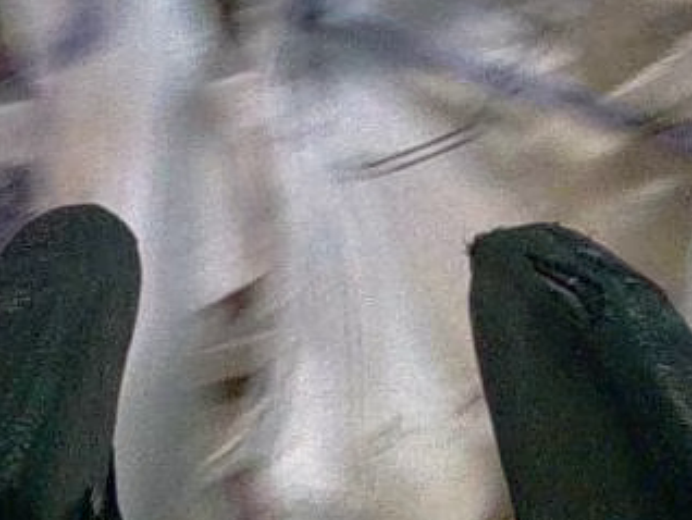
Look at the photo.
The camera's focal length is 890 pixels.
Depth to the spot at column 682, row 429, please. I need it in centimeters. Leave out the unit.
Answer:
6.9
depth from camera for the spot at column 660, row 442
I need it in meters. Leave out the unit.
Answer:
0.069
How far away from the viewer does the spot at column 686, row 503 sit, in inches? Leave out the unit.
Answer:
2.6
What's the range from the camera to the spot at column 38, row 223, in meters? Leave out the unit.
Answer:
0.092
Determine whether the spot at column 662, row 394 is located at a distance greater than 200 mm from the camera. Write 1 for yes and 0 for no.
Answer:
0
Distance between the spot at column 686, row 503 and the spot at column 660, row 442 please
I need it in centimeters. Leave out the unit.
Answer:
0.4
